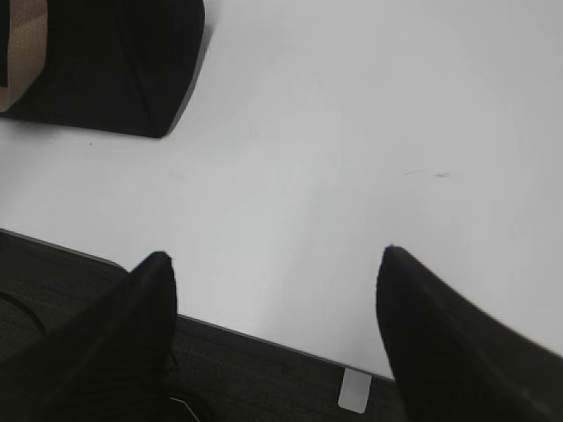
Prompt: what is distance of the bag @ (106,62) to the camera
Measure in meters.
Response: 0.327

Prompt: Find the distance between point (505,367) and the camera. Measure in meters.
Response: 0.068

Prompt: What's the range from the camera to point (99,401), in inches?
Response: 2.8

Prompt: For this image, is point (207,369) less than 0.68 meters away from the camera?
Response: No.

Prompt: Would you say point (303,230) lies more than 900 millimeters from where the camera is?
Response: No.

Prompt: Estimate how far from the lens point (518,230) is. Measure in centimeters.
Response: 36.8

